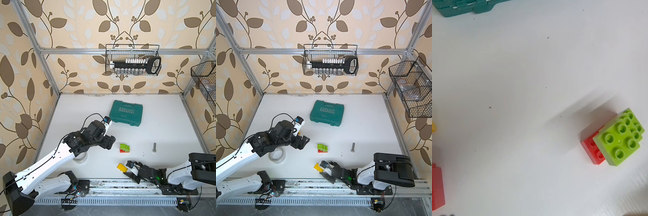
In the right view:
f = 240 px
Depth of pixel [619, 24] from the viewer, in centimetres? 33.1 cm
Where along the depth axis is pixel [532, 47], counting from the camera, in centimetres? 31.8 cm
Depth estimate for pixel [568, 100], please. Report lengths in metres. 0.307 m
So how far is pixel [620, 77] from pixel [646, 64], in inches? 1.7 in
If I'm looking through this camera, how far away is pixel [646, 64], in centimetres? 32.2 cm
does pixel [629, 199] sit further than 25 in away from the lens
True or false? False
